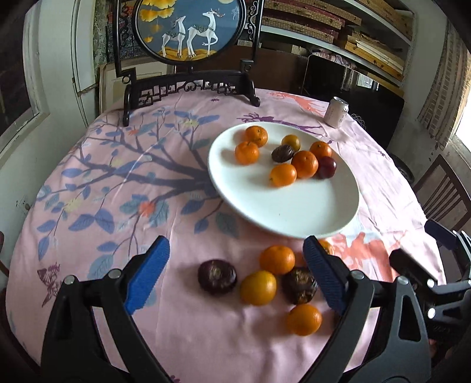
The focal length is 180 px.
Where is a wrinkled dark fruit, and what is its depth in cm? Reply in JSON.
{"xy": [283, 153], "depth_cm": 28.6}
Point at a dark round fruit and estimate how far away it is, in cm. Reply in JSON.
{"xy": [216, 274], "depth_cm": 16.5}
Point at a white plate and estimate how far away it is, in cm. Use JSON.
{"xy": [311, 206], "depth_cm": 25.3}
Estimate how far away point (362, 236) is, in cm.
22.7
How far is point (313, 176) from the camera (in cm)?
29.9
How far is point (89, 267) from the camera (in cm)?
15.1
